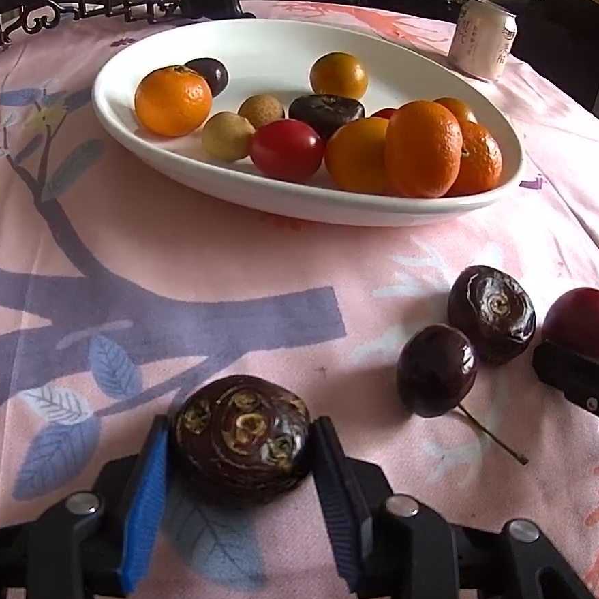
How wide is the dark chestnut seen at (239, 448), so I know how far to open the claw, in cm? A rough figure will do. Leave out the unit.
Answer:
4
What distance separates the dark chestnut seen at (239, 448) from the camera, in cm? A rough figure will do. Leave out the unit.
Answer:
10
